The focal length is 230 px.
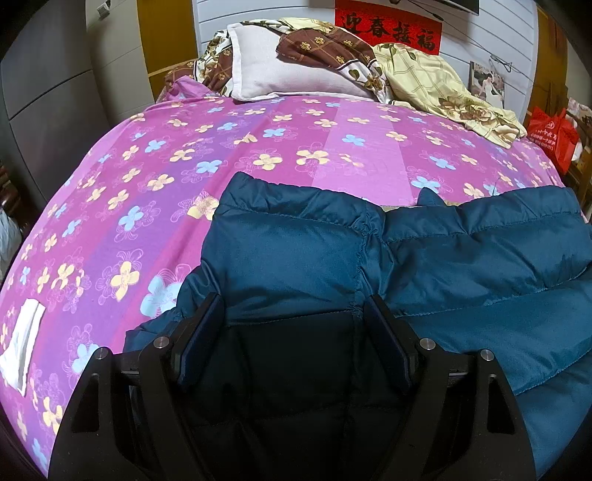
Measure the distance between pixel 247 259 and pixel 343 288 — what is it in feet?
0.21

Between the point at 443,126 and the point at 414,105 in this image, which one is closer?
the point at 443,126

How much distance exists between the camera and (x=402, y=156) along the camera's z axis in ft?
0.98

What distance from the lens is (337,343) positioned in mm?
114

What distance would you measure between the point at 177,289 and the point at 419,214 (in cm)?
21.0

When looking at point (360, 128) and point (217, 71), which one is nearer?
point (360, 128)

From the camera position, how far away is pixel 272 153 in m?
0.30

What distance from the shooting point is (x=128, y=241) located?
0.660ft

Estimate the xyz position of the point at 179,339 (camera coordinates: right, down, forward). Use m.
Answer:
(-0.042, 0.036, 0.072)

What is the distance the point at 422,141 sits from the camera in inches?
13.52

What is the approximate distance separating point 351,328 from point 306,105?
1.615 feet

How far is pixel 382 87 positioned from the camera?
0.51 m

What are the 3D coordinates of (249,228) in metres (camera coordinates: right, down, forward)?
(-0.029, -0.010, 0.151)

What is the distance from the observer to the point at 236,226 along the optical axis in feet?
0.50

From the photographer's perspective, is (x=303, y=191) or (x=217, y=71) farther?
(x=217, y=71)

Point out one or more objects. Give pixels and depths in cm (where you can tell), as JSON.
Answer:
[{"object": "white pillow", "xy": [281, 74], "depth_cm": 47.7}, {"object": "dark teal quilted puffer jacket", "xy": [426, 259], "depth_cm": 14.5}, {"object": "small white cloth", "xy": [20, 344]}, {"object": "pink flowered bedsheet", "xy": [185, 167], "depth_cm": 29.1}, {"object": "yellow-brown quilt", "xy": [437, 85], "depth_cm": 58.5}]

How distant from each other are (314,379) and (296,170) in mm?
231

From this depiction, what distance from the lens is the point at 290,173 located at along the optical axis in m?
0.27
